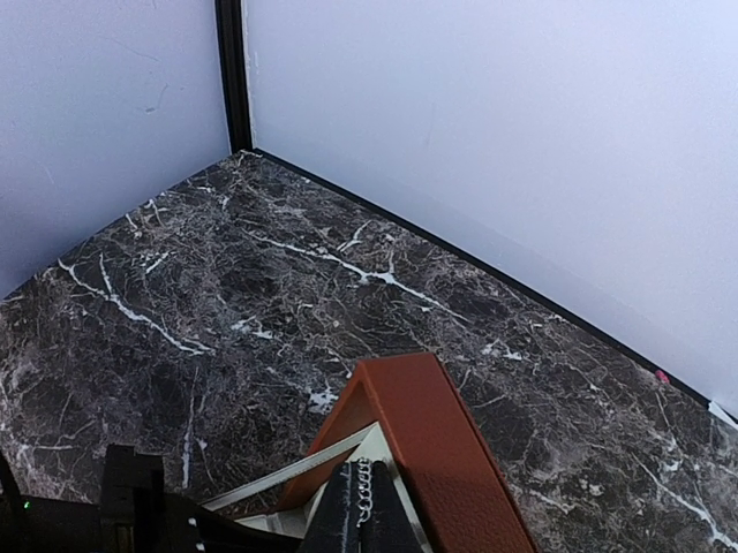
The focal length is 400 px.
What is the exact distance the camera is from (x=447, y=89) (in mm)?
389

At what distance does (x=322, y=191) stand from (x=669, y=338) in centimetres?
49.2

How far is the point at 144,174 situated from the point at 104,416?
0.395 m

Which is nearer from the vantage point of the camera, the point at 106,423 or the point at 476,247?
the point at 106,423

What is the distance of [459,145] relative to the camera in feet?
1.377

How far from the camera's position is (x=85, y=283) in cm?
40.5

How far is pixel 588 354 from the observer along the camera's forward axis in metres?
0.377

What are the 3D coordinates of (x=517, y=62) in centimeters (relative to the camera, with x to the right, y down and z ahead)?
(15.4, -20.8, 32.3)

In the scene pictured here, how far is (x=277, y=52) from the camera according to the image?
50.7 centimetres

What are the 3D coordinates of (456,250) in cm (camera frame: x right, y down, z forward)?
(12.1, -3.3, 47.8)

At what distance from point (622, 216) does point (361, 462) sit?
37.9 centimetres

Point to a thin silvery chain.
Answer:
[367, 478]

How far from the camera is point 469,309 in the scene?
0.414m

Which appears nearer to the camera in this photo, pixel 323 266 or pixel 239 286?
pixel 239 286

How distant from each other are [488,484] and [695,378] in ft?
1.538

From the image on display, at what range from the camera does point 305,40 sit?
0.466 m

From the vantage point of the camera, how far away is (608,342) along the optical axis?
403 millimetres

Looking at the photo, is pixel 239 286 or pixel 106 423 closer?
pixel 106 423
